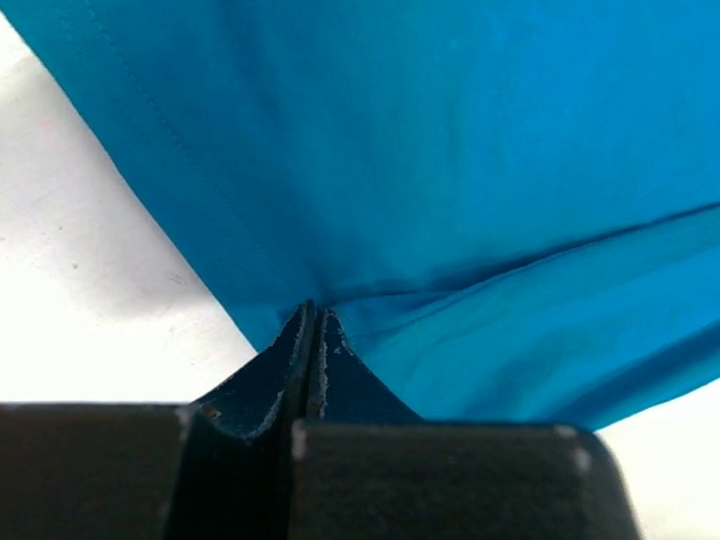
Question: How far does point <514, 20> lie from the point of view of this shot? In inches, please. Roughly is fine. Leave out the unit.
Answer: 5

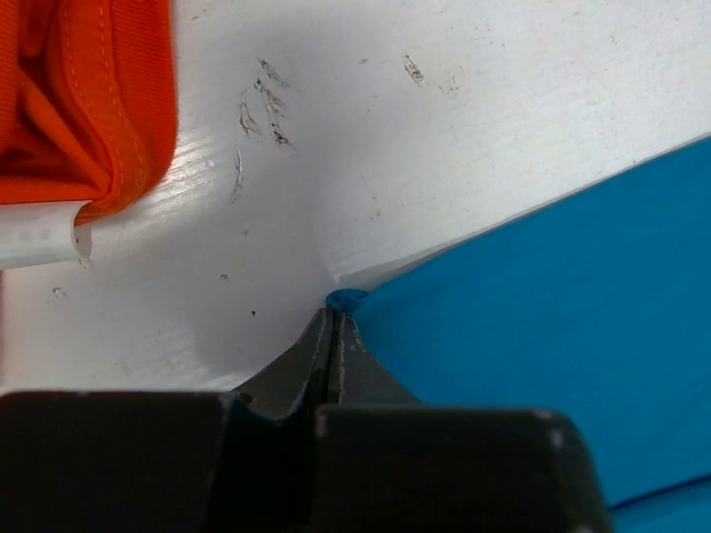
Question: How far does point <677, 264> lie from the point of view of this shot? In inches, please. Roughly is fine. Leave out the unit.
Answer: 7

